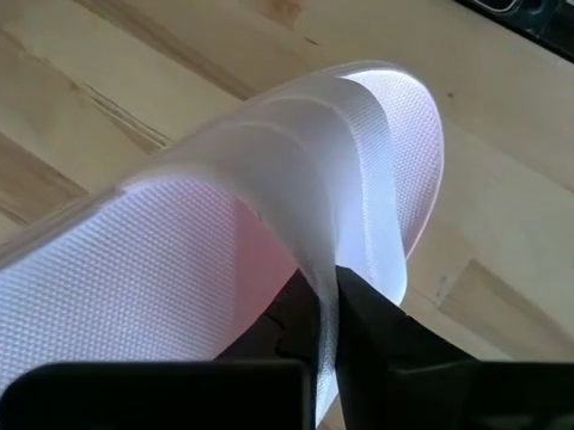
How far do you reckon the spot at 480,92 is from the spot at 462,29 (inches)?
approximately 1.2 inches
Which one's further back, the spot at 487,313 or the spot at 563,380?
the spot at 487,313
Tell me how far it is between the spot at 487,313 and the spot at 545,60. Measure in inches.
approximately 4.7 inches
